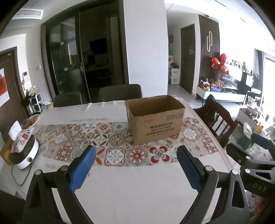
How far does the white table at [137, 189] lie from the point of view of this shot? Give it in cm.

28.5 centimeters

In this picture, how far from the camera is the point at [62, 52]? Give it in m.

1.222 meters

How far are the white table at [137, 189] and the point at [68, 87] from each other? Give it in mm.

1961 millimeters

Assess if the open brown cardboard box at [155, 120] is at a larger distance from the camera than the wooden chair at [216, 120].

No

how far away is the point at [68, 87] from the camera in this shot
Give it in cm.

159.4 centimeters

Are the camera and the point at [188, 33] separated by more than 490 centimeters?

No

